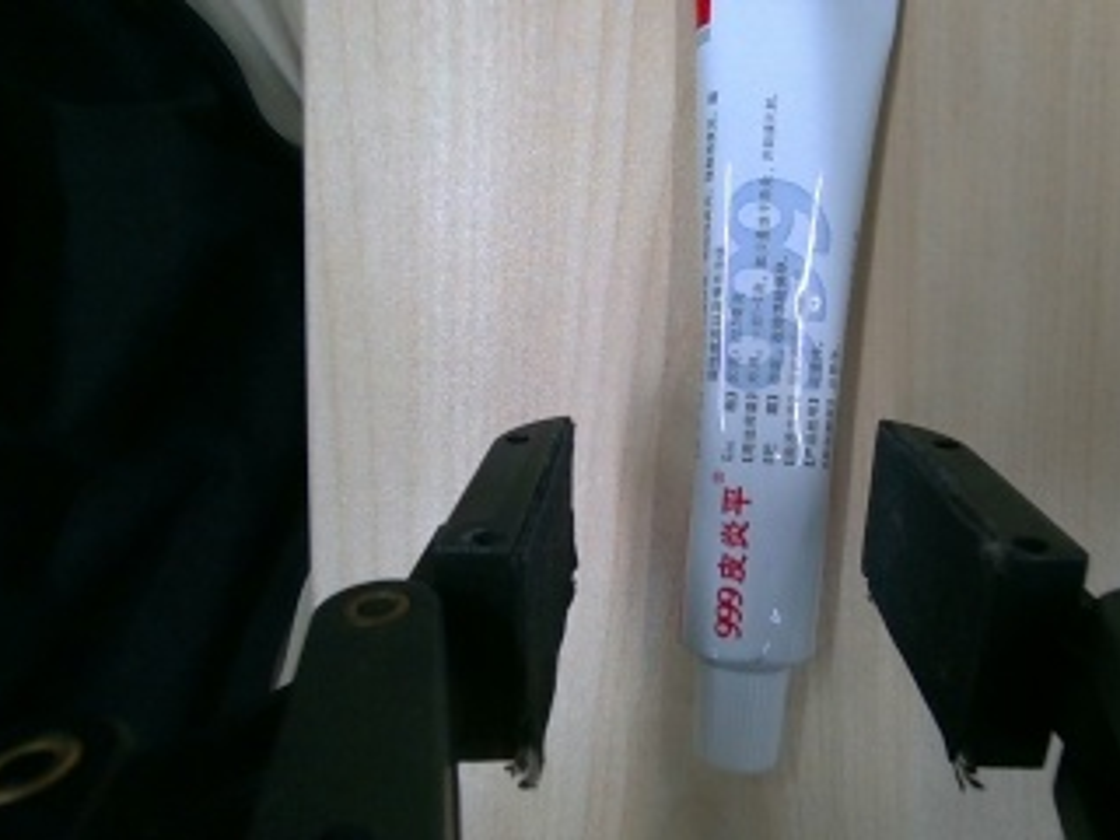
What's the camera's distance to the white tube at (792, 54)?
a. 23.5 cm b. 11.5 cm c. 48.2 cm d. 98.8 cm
b.
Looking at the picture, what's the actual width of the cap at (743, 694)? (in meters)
0.012 m
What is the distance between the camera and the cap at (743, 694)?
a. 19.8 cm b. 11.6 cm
b.
